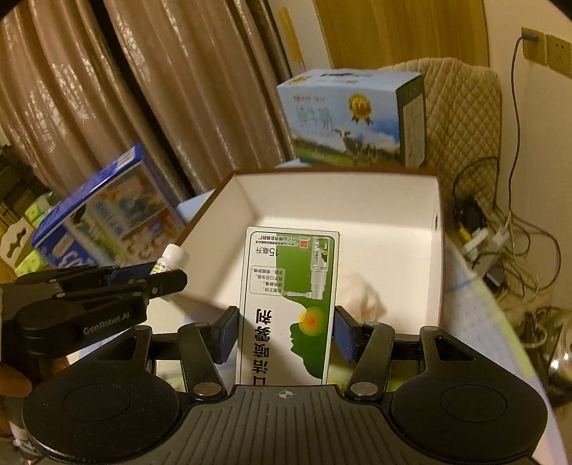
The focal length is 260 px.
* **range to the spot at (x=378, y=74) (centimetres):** 39.4
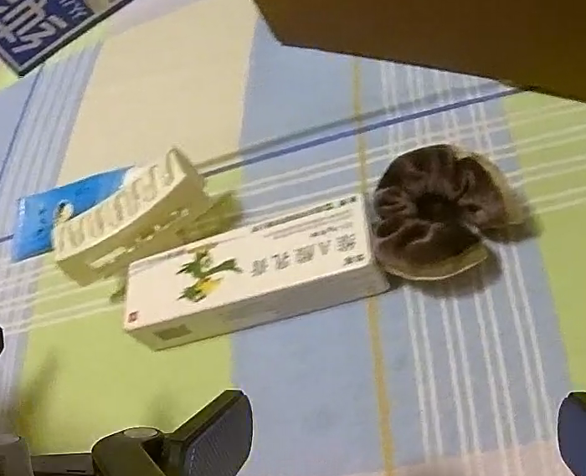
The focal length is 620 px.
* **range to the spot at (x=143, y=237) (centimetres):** 31.9
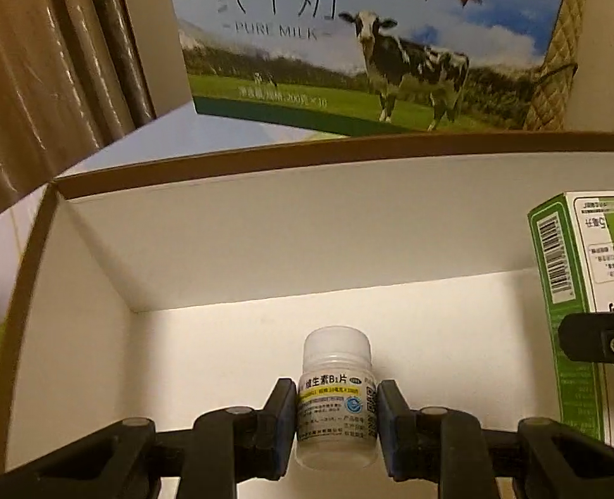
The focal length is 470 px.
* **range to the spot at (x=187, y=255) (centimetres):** 24.5
